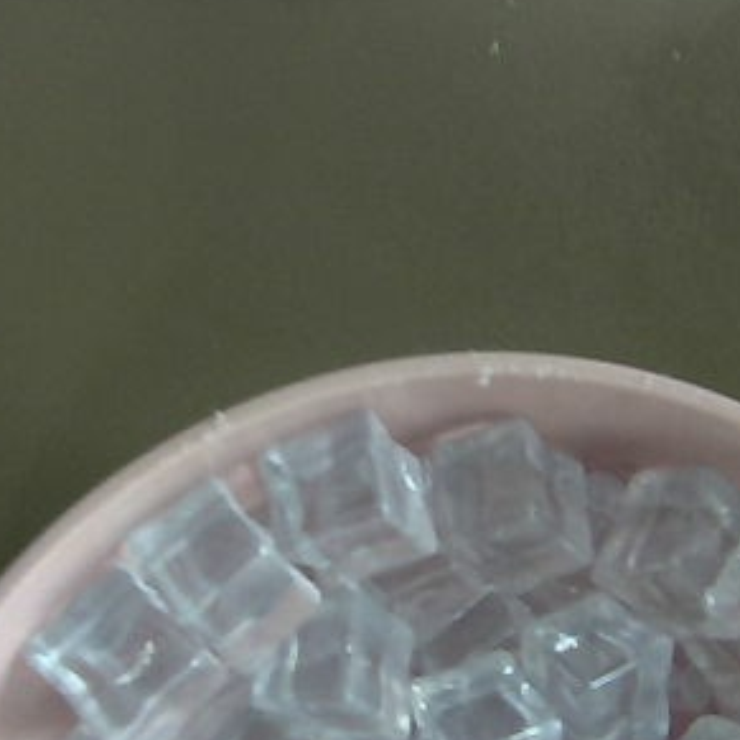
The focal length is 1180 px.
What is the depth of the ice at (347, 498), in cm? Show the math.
Actual size: about 2.8 cm
Endpoints: (272, 524), (424, 473)
Size in pixels = sqrt((424 - 272)^2 + (524 - 473)^2) = 160 px
Distance = focal length * actual size / size in pixels = 1180 * 2.8 / 160 = 20.6 cm
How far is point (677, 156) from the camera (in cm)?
29.9
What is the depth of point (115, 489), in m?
0.182
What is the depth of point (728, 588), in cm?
20.1
